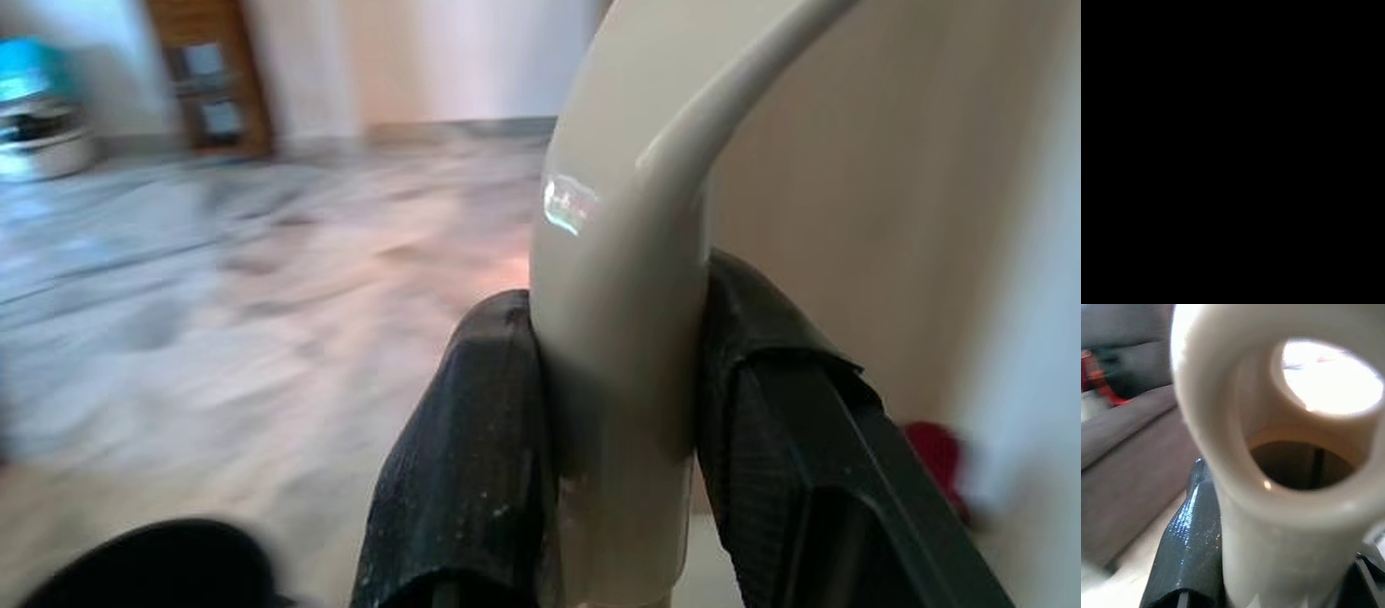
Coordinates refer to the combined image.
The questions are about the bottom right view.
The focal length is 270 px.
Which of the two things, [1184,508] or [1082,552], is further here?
[1082,552]

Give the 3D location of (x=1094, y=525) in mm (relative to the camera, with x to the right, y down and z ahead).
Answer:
(-447, 223, 854)

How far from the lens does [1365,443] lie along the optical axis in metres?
0.05

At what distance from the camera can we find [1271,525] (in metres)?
0.05

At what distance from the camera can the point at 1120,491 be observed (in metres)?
0.91

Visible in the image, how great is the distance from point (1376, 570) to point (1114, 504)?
95.4 cm

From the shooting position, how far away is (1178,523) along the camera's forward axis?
0.201 feet

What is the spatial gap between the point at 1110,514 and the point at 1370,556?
37.76 inches

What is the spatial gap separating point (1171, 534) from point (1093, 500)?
2.927ft

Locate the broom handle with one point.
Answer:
(1288, 464)

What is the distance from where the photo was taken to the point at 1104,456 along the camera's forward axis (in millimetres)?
842

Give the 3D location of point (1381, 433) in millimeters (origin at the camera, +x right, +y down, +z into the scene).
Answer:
(29, -4, 51)

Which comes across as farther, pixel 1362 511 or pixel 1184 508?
pixel 1184 508

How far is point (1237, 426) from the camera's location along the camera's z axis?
5.3cm

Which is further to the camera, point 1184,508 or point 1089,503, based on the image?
point 1089,503

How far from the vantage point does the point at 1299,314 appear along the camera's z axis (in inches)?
1.90

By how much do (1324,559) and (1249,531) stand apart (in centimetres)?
1.5

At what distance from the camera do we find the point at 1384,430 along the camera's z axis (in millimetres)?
51
